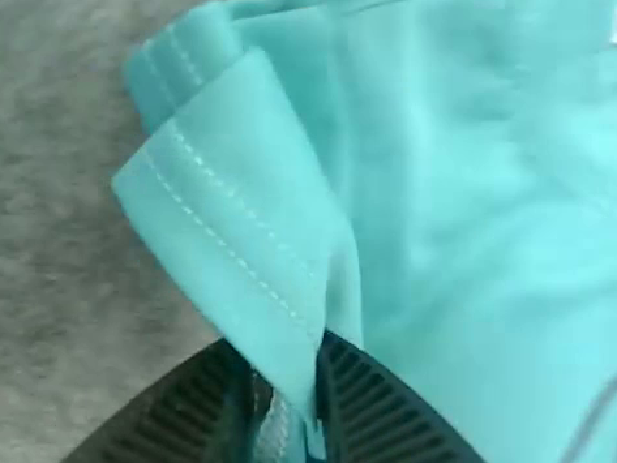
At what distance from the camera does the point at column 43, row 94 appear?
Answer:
Estimated at 13 cm.
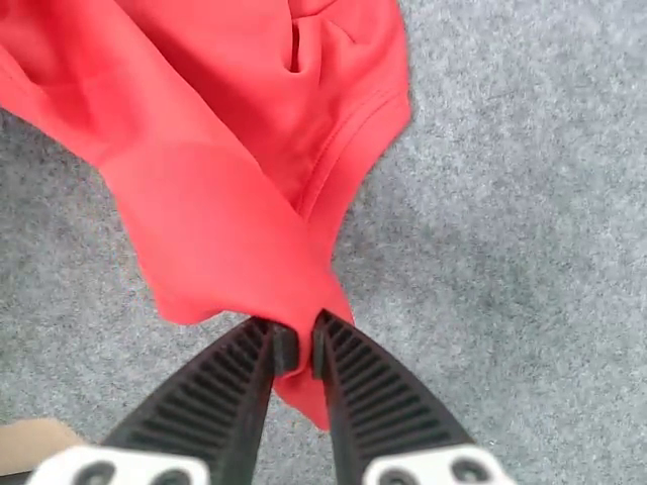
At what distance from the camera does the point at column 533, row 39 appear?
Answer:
Estimated at 26 cm.
